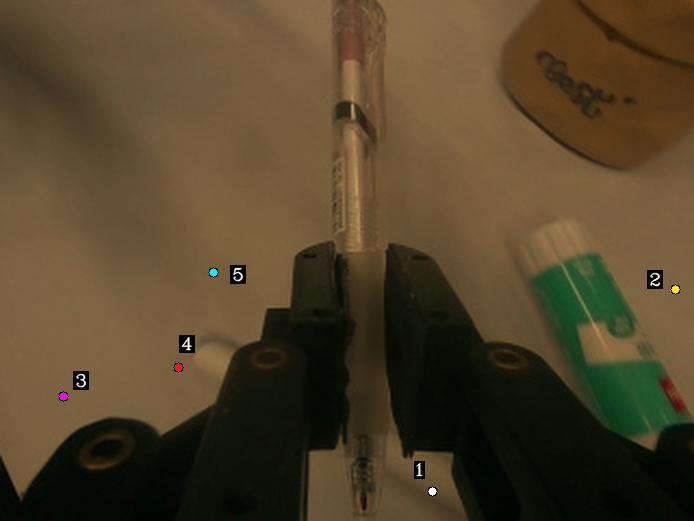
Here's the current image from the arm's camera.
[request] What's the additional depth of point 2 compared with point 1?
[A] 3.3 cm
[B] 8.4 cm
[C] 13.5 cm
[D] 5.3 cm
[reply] A
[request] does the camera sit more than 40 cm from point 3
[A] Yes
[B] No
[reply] B
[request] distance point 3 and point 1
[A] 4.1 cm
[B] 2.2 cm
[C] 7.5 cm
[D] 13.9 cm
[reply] D
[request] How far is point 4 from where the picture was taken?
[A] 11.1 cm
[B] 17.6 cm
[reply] B
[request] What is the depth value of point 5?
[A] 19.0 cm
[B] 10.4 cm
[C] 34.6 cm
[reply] A
